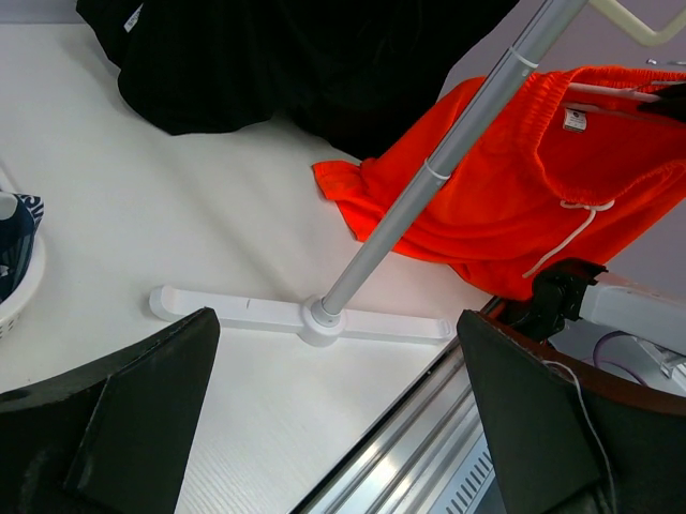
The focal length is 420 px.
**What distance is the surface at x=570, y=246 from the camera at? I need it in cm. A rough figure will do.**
The camera is 61 cm from the surface at x=570, y=246.

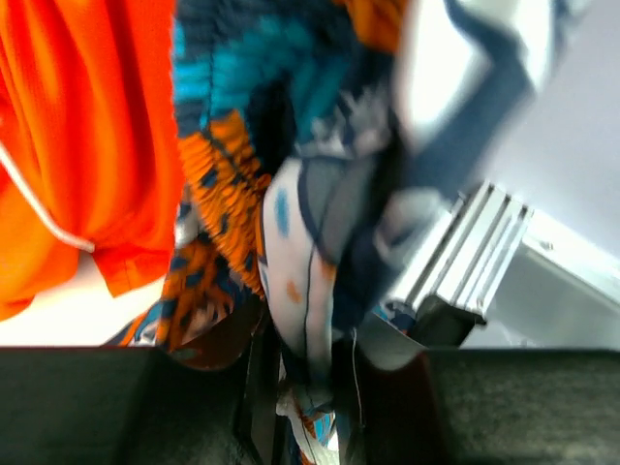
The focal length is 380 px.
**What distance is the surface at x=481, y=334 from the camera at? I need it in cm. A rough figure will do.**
The camera is 33 cm from the surface at x=481, y=334.

